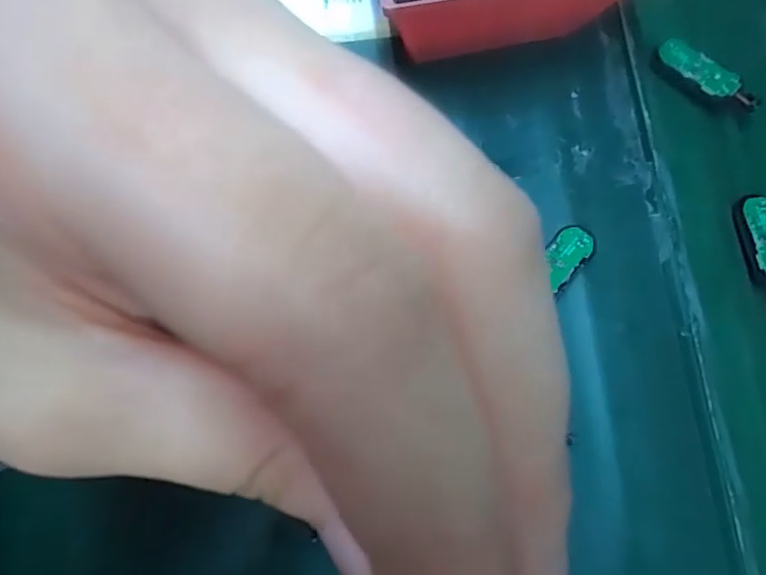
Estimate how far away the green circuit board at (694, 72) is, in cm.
28.1
